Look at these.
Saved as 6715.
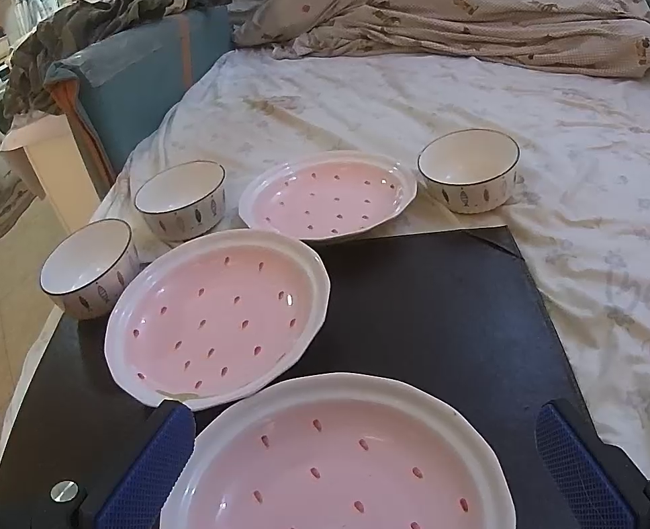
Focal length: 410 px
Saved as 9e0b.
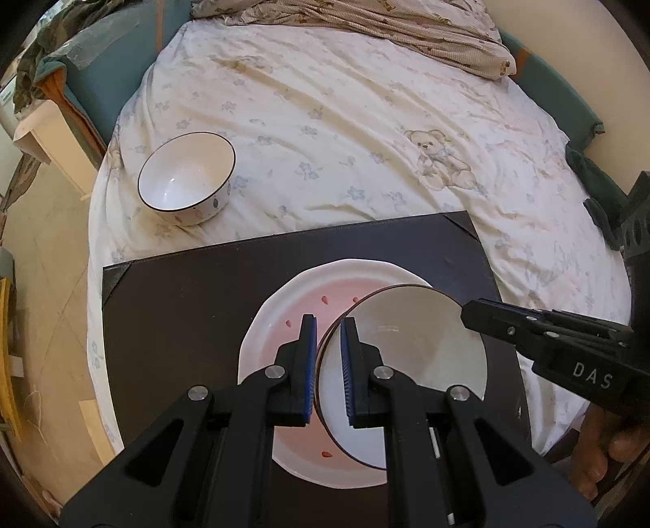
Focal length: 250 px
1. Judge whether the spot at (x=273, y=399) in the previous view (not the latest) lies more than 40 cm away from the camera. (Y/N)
N.
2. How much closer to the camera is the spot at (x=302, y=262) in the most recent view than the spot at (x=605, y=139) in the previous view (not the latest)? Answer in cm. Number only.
23.9
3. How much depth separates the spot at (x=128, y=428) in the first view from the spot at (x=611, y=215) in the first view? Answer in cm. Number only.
7.9
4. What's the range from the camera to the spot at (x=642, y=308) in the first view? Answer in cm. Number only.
26.6
